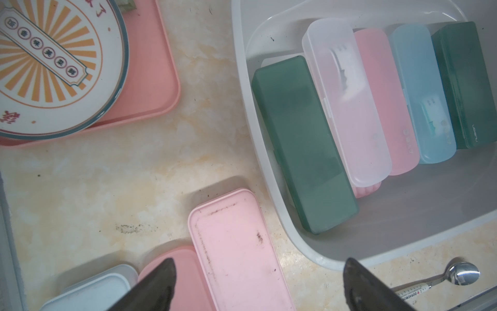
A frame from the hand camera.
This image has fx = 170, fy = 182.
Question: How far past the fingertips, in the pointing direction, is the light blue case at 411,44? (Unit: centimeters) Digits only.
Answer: 24.9

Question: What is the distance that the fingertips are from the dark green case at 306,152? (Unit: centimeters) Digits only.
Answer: 14.2

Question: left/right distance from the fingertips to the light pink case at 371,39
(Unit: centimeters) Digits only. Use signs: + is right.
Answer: +17.4

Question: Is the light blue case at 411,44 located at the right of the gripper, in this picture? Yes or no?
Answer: yes

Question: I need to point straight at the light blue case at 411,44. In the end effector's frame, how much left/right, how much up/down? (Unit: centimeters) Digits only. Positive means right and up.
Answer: +23.9, +12.0

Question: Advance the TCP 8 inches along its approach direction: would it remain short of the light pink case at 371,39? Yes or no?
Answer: yes

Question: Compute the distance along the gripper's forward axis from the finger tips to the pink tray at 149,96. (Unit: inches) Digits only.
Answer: 7.2

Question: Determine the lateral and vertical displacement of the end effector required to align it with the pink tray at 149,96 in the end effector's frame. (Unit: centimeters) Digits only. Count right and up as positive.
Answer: -14.0, +5.8

